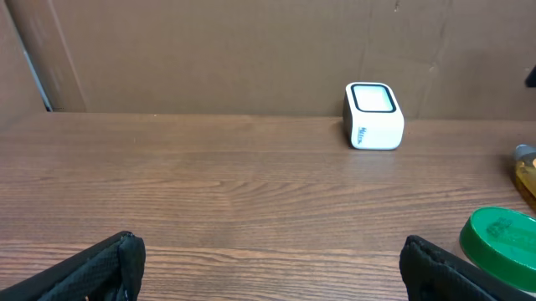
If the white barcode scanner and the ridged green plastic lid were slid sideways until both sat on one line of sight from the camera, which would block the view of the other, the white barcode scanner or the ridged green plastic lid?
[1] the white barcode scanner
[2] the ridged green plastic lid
2
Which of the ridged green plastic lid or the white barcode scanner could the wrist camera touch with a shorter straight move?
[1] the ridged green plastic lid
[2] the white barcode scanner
1
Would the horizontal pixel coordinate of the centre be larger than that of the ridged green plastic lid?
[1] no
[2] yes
1
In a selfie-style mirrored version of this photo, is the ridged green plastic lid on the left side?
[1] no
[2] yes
2
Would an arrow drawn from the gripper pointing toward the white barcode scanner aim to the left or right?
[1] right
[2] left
1
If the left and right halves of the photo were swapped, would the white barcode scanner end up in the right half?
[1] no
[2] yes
1
